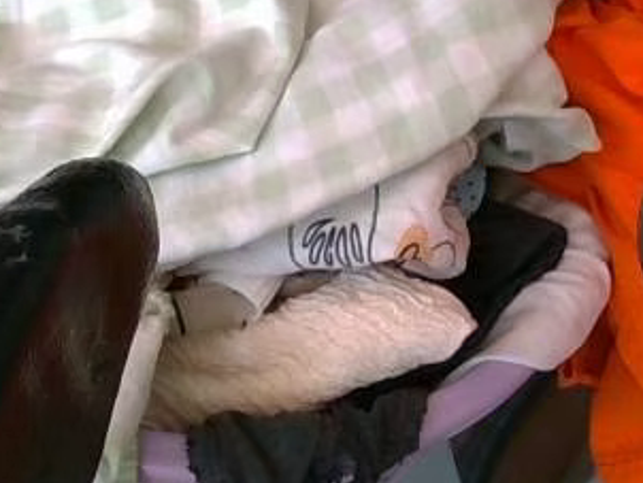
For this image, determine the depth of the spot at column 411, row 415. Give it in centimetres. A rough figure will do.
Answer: About 30 cm from the camera.
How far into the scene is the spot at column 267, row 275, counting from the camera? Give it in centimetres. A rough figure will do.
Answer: It's about 31 cm away.
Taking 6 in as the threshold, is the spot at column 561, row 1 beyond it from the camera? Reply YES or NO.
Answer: YES
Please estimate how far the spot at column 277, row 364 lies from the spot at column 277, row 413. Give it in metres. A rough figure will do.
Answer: Straight line: 0.02 m.
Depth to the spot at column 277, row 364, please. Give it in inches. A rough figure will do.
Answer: 12 in or so.
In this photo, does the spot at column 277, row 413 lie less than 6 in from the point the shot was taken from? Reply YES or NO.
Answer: NO
